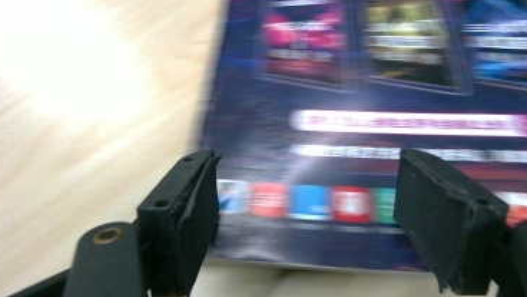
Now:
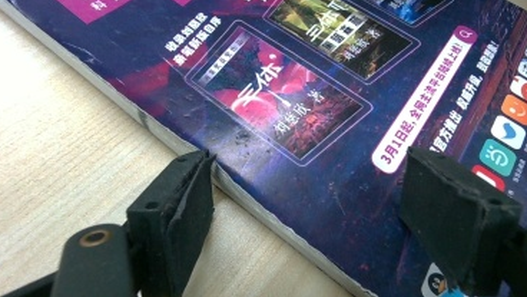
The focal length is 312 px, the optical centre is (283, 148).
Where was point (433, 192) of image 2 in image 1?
on the gripper
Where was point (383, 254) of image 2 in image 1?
moved
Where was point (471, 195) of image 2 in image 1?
on the gripper
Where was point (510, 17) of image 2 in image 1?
out of view
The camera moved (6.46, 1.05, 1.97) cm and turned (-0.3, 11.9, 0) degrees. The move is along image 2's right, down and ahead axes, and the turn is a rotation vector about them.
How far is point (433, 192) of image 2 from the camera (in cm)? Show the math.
In image 1: it moves with the camera, so can't triangulate
Estimated depth: about 7.8 cm
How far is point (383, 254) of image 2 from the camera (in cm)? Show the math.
In image 1: it moved, so can't triangulate
Estimated depth: about 8.7 cm
